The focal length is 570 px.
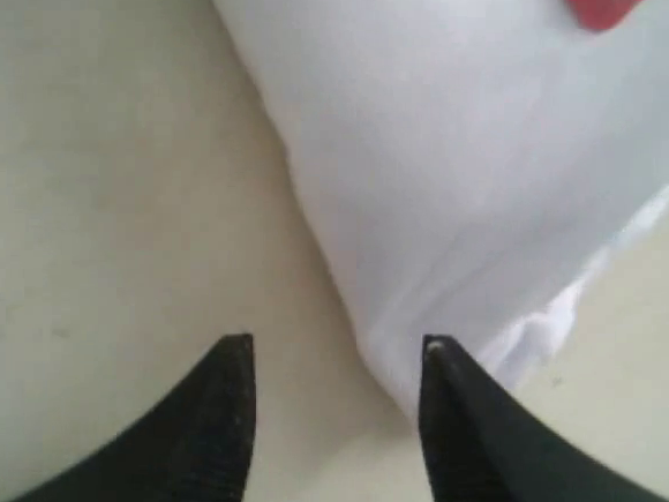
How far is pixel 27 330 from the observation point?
132 mm

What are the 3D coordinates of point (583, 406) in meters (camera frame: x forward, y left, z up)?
(0.217, -0.093, -0.058)

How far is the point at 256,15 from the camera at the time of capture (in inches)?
5.40

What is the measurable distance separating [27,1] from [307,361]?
0.365 feet

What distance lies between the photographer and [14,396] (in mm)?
133

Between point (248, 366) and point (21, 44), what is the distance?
83mm

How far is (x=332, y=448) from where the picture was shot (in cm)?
17.3

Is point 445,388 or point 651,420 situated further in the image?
point 651,420

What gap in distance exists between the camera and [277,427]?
16.4 centimetres

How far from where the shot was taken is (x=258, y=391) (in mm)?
159

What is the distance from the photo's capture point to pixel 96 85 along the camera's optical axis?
12.8 centimetres

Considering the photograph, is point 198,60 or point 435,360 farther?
point 198,60

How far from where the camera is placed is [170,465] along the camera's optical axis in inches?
2.83

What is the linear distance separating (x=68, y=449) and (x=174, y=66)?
0.095 m

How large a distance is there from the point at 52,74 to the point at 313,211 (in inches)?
2.70

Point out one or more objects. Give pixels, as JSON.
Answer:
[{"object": "T-shirt", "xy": [453, 148]}]

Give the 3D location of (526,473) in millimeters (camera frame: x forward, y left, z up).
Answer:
(71, -23, -27)

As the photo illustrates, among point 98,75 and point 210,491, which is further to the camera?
point 98,75
